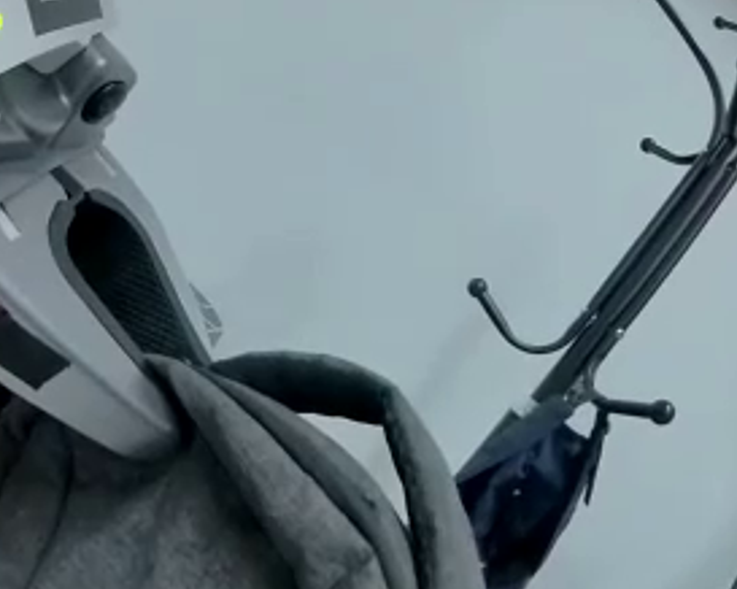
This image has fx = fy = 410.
What's the depth of the grey bag at (76, 557) in this frame in cm?
approx. 11.7 cm

When you look at this picture and think about how far things are from the camera, which would you say is nearer, pixel (711, 520) or pixel (238, 422)?
pixel (238, 422)

What is the Euclidean distance between the grey bag at (76, 557) and pixel (309, 493) in cm?
approx. 10.6 cm

What's the depth of pixel (309, 493) in this frame in cm?
approx. 10.2 cm

Guess how far pixel (66, 328) is from the lens. [cm]
approx. 10.9 cm

